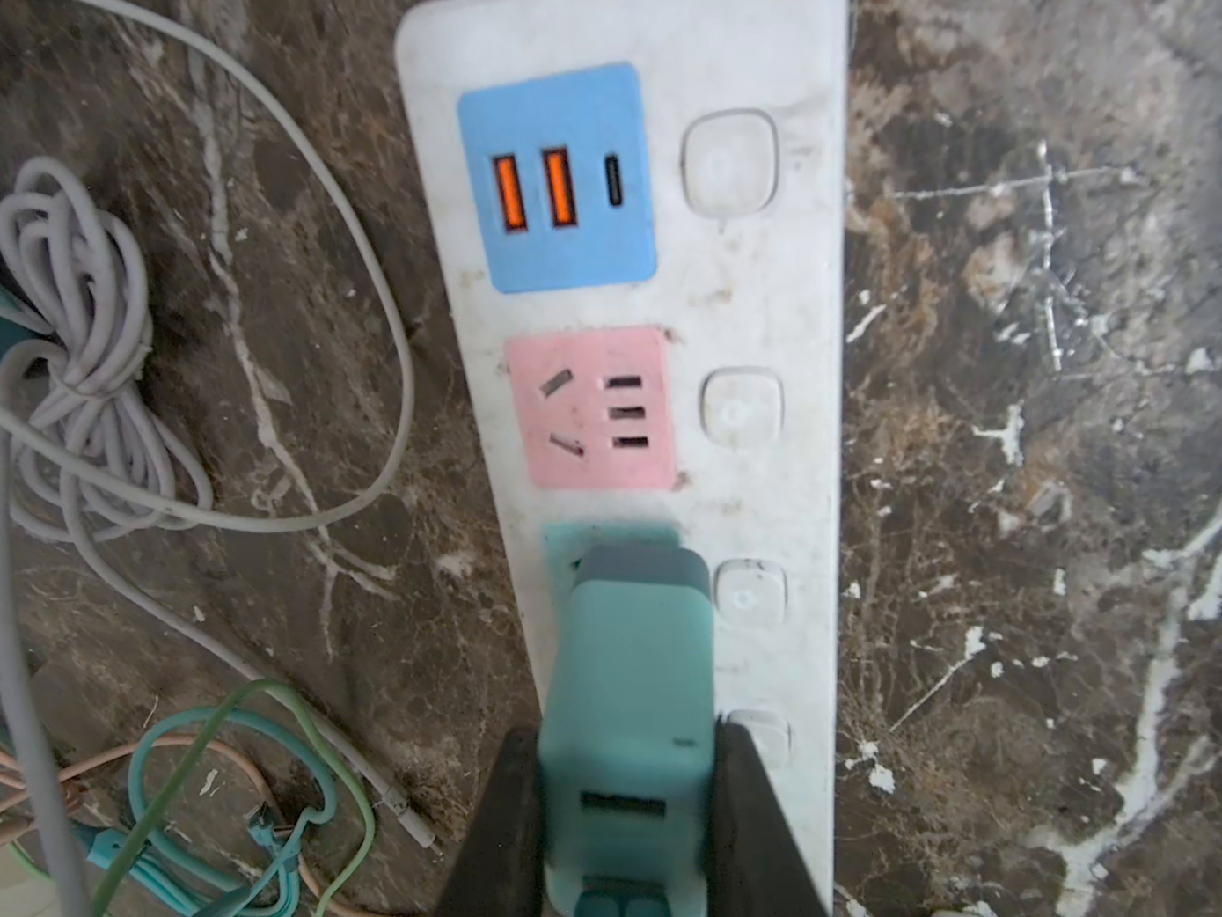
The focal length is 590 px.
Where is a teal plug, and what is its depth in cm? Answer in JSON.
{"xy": [628, 715], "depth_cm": 8.4}
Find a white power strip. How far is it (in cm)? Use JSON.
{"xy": [623, 95], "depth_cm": 10.0}
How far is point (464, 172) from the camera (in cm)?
11.1
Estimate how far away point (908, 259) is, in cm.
12.7
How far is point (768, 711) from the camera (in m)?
0.145
